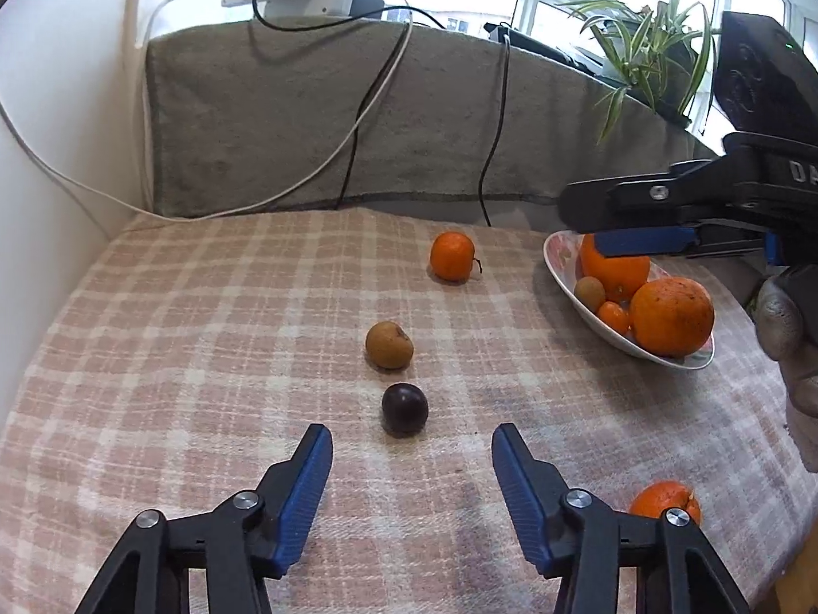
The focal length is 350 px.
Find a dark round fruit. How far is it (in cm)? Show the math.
Position in the image: (405, 407)
Endpoints: (402, 383), (408, 435)
Span in pixels = sqrt((408 - 402)**2 + (435 - 383)**2) = 52 px
Real span ~ 2.5 cm
Depth = focal length * real span / span in pixels = 350 * 2.5 / 52 = 16.8 cm
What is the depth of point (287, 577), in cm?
10.9
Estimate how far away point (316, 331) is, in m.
0.21
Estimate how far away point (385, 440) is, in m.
0.16
